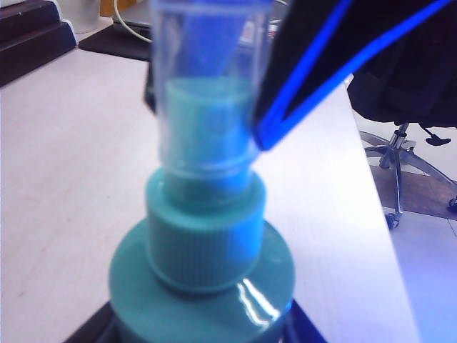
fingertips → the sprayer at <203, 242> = 37 millimetres
